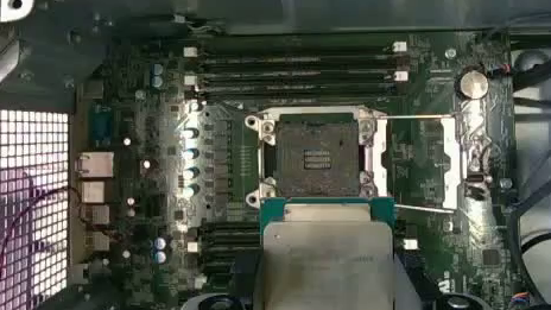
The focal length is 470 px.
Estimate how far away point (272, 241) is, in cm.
16.0
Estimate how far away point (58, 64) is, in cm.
26.0
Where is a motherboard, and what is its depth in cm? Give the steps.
Pixel: (215, 124)
Edges: (108, 176), (511, 172)
Span in the image = √((511 - 108)² + (176 - 172)²) = 403 px
Real span ≈ 28.2 cm
Depth = focal length · real span / span in the image = 470 · 28.2 / 403 = 32.9 cm
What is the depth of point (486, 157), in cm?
33.7
